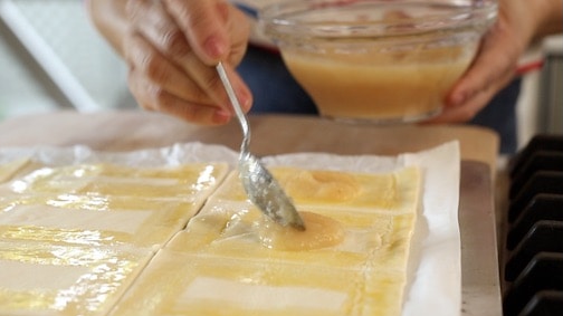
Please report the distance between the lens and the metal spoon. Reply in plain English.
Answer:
The distance from the camera to the metal spoon comes out to 29.2 inches.
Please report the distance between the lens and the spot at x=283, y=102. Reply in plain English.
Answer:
The distance from the camera to the spot at x=283, y=102 comes out to 42.2 inches.
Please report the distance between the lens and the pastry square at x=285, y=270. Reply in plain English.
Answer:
The distance from the camera to the pastry square at x=285, y=270 comes out to 25.7 inches.
